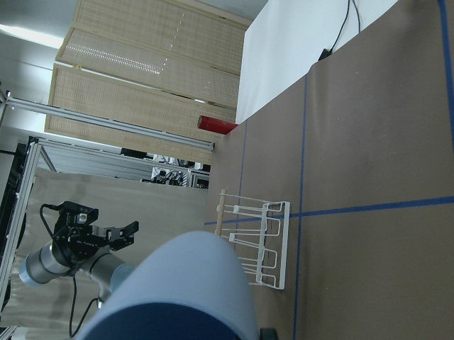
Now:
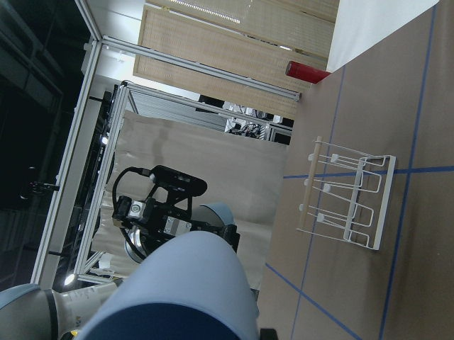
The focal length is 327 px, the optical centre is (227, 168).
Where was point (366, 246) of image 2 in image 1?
[274, 286]
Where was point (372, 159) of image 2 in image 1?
[272, 204]
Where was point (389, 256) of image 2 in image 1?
[292, 293]
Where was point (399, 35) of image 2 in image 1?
[284, 97]
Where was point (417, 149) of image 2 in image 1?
[304, 195]
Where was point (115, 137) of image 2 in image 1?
[26, 197]
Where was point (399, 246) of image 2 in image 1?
[298, 284]
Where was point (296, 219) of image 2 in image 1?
hidden
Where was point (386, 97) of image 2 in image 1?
[278, 149]
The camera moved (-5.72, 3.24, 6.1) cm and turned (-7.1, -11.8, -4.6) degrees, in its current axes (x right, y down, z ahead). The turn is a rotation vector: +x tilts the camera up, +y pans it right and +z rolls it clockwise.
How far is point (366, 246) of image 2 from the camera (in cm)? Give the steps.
Same point in image 1: (274, 286)
Lens distortion: small
Without the rotation = (274, 286) rotated by (7.1, 11.8, 4.6) degrees = (334, 253)
Parallax in x = 334 − 366 = -32 px
Pixels from centre = 334 − 227 = 107 px
Depth = (focal length × move right − pixels from centre × move ahead) ÷ parallax = (327 × (-5.72) − 107 × 6.1) ÷ (-32) = (-1870.44 − 652.7) ÷ (-32) = -2523.14 ÷ (-32) = 78.8 cm
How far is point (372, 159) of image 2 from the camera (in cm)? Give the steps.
Same point in image 1: (272, 204)
Lens distortion: small
Without the rotation = (272, 204) rotated by (7.1, 11.8, 4.6) degrees = (342, 170)
Parallax in x = 342 − 372 = -30 px
Pixels from centre = 342 − 227 = 115 px
Depth = (focal length × move right − pixels from centre × move ahead) ÷ parallax = (327 × (-5.72) − 115 × 6.1) ÷ (-30) = (-1870.44 − 701.5) ÷ (-30) = -2571.94 ÷ (-30) = 85.7 cm
